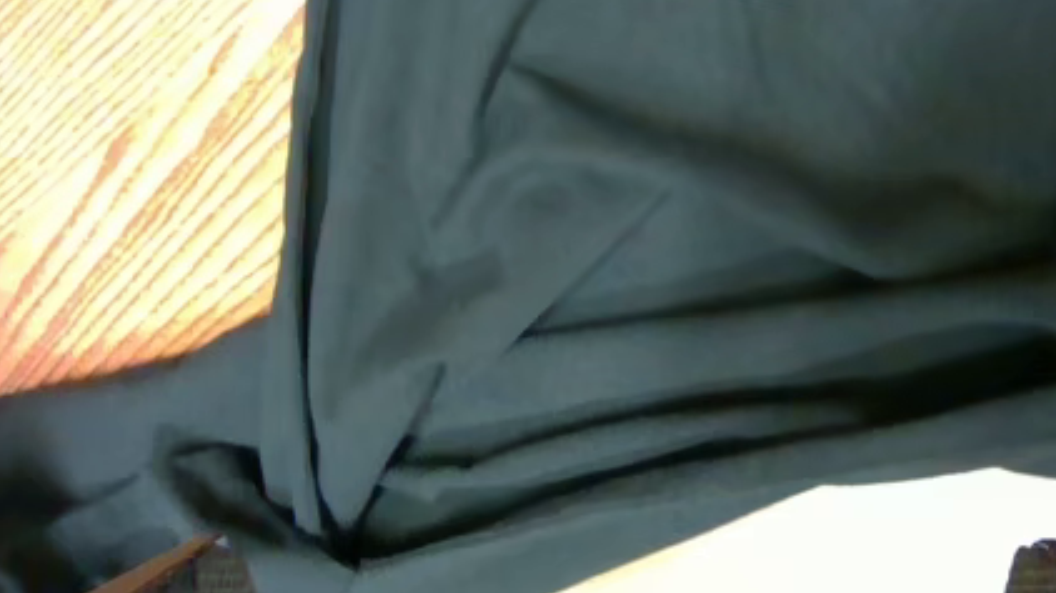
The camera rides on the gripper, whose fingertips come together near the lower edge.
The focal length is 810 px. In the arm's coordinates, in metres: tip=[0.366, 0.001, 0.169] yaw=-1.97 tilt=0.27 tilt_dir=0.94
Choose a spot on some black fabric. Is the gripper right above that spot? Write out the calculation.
Black fabric: at (852, 166)
Going straight down, the gripper lands at: (774, 208)
Error right in the picture ≈ 0.021 m
Error up in the picture ≈ 0.012 m
Picture right, in the arm's axes = (cos(yaw), sin(yaw)) = (cos(-1.97), sin(-1.97)) = (-0.389, -0.921)
Picture up, in the arm's axes = (-sin(yaw), cos(yaw)) = (0.921, -0.389)
Move = error right · picture right + error up · picture up = 0.021 · (-0.389, -0.921) + 0.012 · (0.921, -0.389) = (0.003, -0.024) m
Goal = tip + move = (0.366, 0.001) + (0.003, -0.024) = (0.369, -0.023) m
Length of the move = √(0.003² + (-0.024)²) = 0.024 m
Lined up (within 0.02 m)? 0.024 ≥ 0.02, so no
